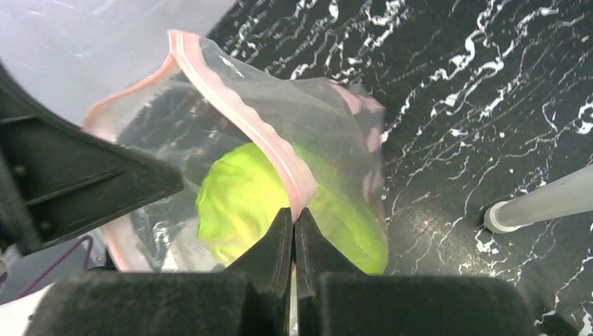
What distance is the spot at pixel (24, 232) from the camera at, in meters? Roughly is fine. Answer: ~0.15 m
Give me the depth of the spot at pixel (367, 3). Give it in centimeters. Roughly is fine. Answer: ~55 cm
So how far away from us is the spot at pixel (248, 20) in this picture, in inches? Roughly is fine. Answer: ~24 in
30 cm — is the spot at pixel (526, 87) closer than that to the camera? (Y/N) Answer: N
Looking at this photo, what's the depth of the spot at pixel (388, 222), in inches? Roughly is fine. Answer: ~18 in
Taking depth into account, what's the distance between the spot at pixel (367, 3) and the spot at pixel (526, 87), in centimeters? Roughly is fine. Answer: ~27 cm
